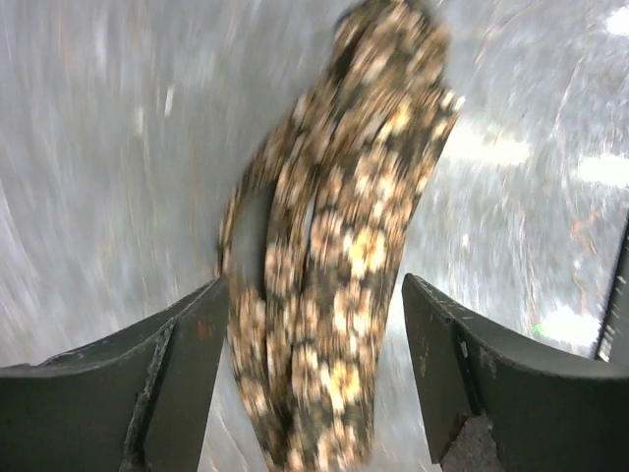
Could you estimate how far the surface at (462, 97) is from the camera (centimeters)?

I'd estimate 27.8 cm.

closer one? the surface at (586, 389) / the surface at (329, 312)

The surface at (586, 389) is closest.

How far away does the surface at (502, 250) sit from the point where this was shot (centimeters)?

The camera is 29.2 cm from the surface at (502, 250).

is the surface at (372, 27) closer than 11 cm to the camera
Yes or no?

No.

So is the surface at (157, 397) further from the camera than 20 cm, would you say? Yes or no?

No.

